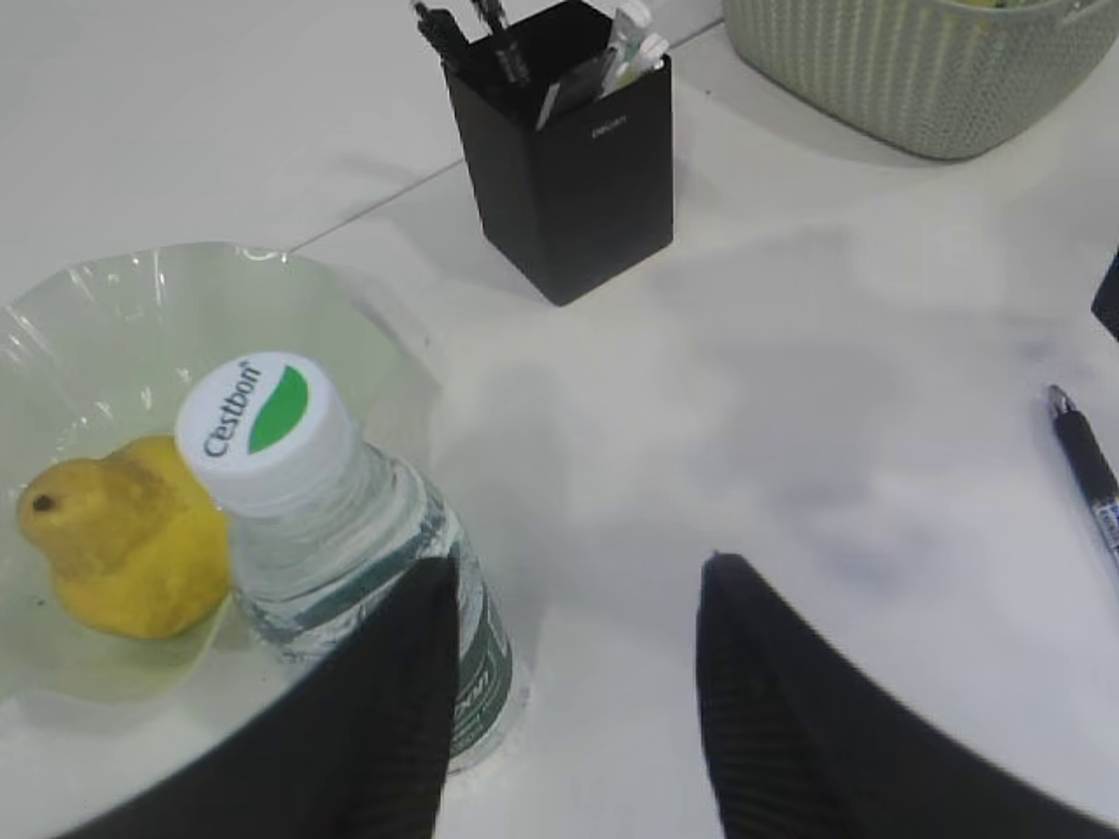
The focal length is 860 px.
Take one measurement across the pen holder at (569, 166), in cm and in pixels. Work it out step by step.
Physical size ≈ 10.2 cm
Edge pixels: (467, 168), (670, 106)
Apparent size = √((670 − 467)² + (168 − 106)²) = 212 px
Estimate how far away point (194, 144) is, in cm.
55.2
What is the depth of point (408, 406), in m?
0.40
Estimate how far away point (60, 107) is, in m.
0.60
